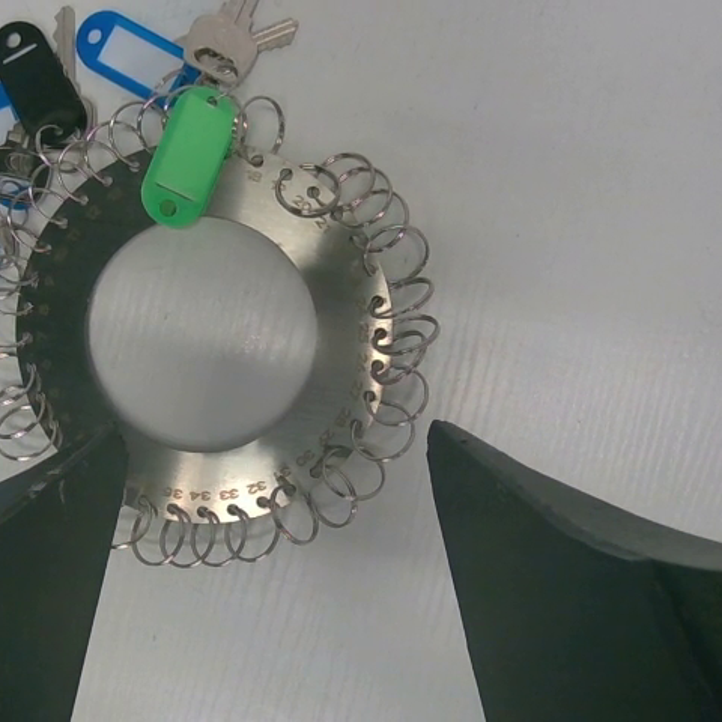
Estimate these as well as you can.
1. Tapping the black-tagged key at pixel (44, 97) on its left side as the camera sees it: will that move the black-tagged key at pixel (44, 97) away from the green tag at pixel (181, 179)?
No
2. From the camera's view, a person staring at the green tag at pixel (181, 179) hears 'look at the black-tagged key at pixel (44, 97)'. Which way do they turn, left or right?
Left
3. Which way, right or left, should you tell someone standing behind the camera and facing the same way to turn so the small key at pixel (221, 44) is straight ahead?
Left
